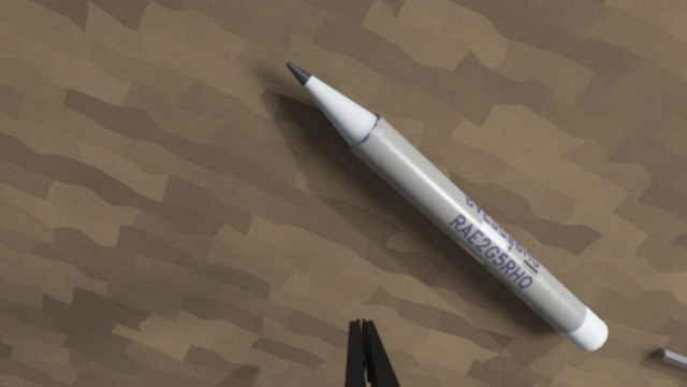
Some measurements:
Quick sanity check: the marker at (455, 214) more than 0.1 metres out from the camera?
yes

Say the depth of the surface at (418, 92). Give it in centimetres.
approximately 14.3 centimetres

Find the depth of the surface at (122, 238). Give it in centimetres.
approximately 17.0 centimetres

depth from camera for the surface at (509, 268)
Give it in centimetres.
approximately 15.6 centimetres

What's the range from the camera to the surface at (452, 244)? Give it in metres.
approximately 0.168 metres

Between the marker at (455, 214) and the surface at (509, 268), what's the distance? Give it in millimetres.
approximately 26 millimetres

